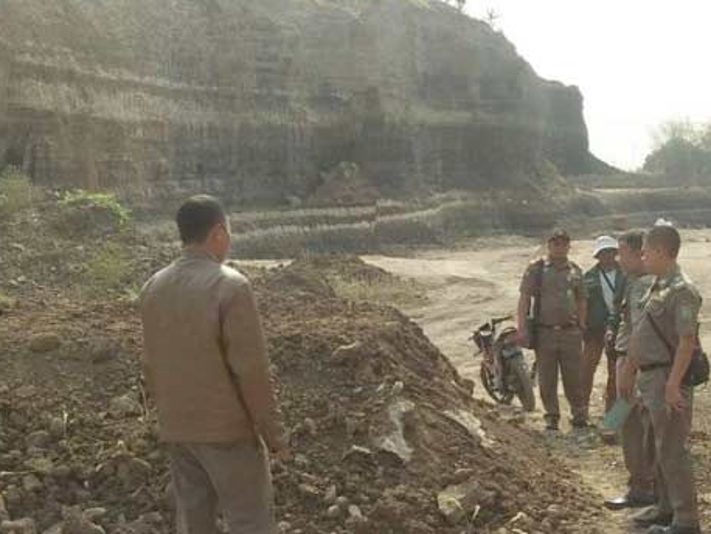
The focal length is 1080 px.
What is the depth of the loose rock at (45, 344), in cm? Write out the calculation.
Edges: (29, 346), (62, 340)
Physical size ~ 19.5 cm
Size in pixels = sqrt((62 - 29)**2 + (346 - 340)**2) = 34 px
Distance = focal length * physical size / size in pixels = 1080 * 19.5 / 34 = 619.4 cm
